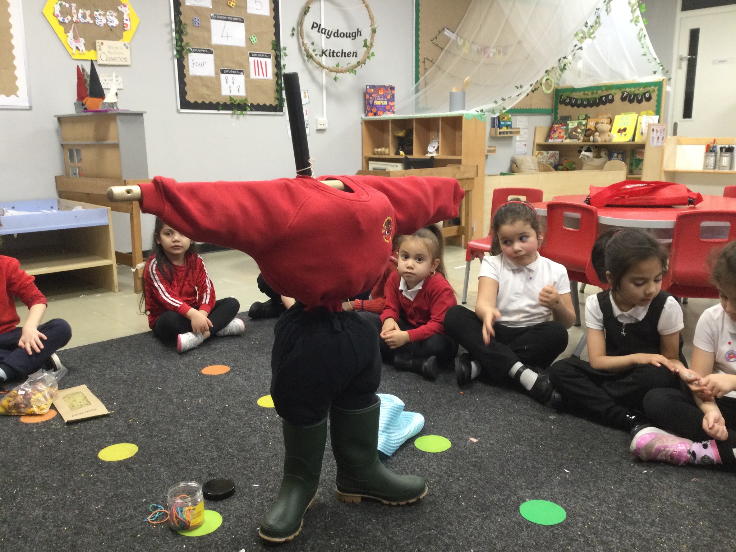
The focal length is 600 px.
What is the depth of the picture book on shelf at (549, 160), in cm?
637.1
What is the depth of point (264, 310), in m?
2.87
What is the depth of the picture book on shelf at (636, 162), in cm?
582.8
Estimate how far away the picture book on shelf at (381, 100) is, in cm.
518.8
